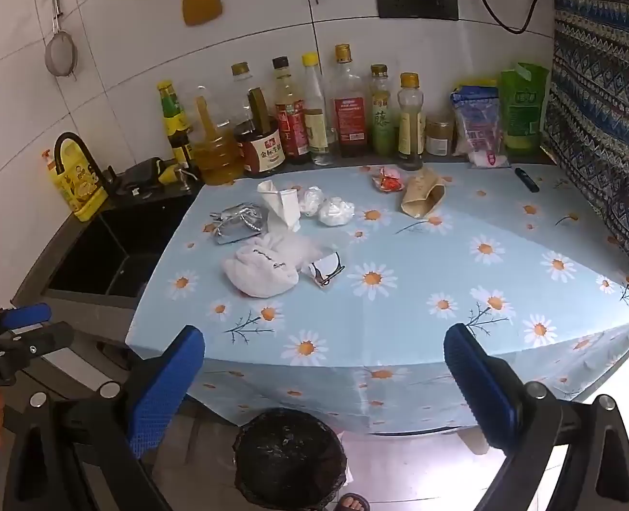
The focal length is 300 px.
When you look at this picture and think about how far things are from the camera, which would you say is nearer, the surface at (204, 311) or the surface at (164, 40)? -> The surface at (204, 311)
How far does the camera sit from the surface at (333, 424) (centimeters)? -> 57.7 centimetres
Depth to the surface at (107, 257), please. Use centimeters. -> 75.3 centimetres
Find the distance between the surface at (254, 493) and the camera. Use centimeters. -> 46.4 centimetres
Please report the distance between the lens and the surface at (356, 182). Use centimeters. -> 56.9 centimetres
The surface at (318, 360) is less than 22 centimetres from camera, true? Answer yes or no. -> No
